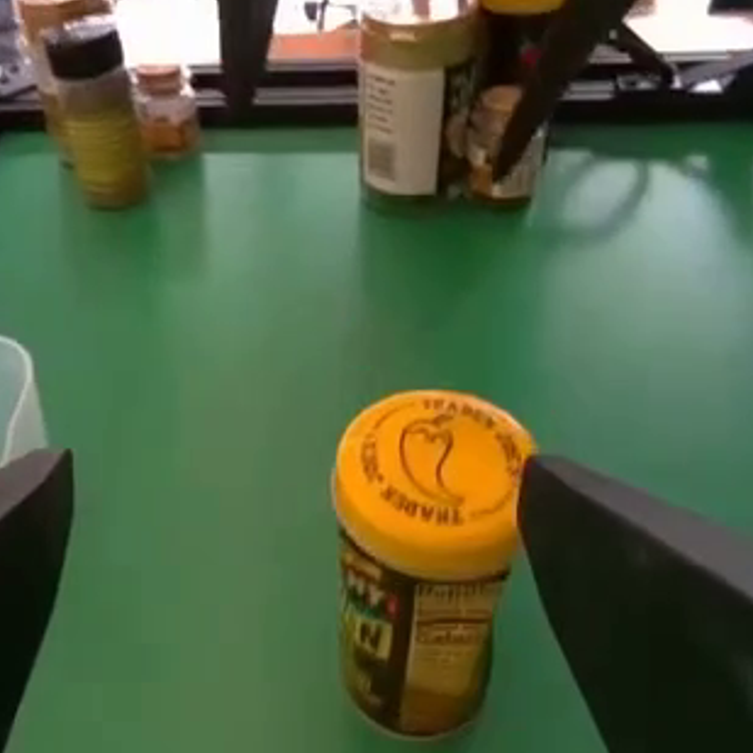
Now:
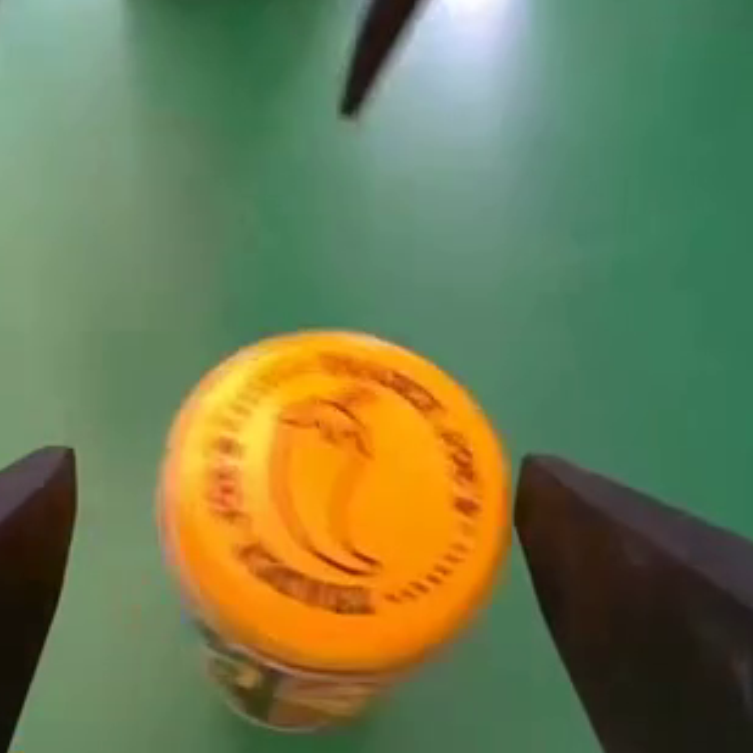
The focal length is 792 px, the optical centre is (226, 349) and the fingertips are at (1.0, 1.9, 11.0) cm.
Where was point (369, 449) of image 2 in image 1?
[450, 443]
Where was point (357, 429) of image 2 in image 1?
[442, 433]
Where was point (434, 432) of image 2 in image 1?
[494, 436]
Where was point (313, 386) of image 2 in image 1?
[416, 413]
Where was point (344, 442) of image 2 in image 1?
[436, 440]
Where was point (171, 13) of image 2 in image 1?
[396, 231]
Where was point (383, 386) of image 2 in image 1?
[461, 413]
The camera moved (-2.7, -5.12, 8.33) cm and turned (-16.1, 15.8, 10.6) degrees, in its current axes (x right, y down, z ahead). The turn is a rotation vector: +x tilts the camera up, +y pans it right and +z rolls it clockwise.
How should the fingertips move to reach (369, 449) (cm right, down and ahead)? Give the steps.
Same point in image 1: (450, 443)
Lens distortion: small
With the camera's turn undone = (450, 443) rotated by (16.1, -15.8, -10.6) degrees = (219, 198)
Parallax in y = 198 - 449 = -251 px
Pixels from centre = 198 - 349 = -151 px
Depth = (focal length * move down - pixels from centre * move ahead) / parallax = (792 * (-5.12) - (-151) * 8.33) / (-251) = (-4055.04 - (-1257.83)) / (-251) = -2797.21 / (-251) = 11.1 cm
Right of the camera = (x - centre x) * depth / focal length = (369 - 226) * 11.1 / 792 = 2.0 cm
Down from the camera = (y - centre y) * depth / focal length = (449 - 349) * 11.1 / 792 = 1.4 cm
Offset = (right, down, depth) - fingertips = (2.0, 1.4, 11.1) - (1.0, 1.9, 11.0) = (1.0, -0.5, 0.1) cm
Between the fingers? yes
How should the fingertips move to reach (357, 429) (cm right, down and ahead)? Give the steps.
Same point in image 1: (442, 433)
Lens distortion: small
With the camera's turn undone = (442, 433) rotated by (16.1, -15.8, -10.6) degrees = (211, 189)
Parallax in y = 189 - 429 = -240 px
Pixels from centre = 189 - 349 = -160 px
Depth = (focal length * move down - pixels from centre * move ahead) / parallax = (792 * (-5.12) - (-160) * 8.33) / (-240) = (-4055.04 - (-1332.8)) / (-240) = -2722.24 / (-240) = 11.3 cm
Right of the camera = (x - centre x) * depth / focal length = (357 - 226) * 11.3 / 792 = 1.9 cm
Down from the camera = (y - centre y) * depth / focal length = (429 - 349) * 11.3 / 792 = 1.1 cm
Offset = (right, down, depth) - fingertips = (1.9, 1.1, 11.3) - (1.0, 1.9, 11.0) = (0.9, -0.8, 0.3) cm
Between the fingers? maybe
